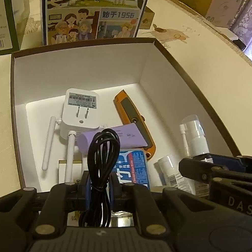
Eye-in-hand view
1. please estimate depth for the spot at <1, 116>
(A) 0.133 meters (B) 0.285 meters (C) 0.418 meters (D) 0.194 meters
B
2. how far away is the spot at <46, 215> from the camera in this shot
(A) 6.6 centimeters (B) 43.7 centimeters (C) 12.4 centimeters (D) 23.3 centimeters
A
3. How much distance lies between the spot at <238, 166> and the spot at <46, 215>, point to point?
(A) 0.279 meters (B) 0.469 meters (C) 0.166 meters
C
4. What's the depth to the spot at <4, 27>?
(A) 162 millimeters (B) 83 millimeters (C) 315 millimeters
C
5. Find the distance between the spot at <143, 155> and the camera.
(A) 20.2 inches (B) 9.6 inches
B
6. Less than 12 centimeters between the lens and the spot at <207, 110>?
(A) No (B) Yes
A
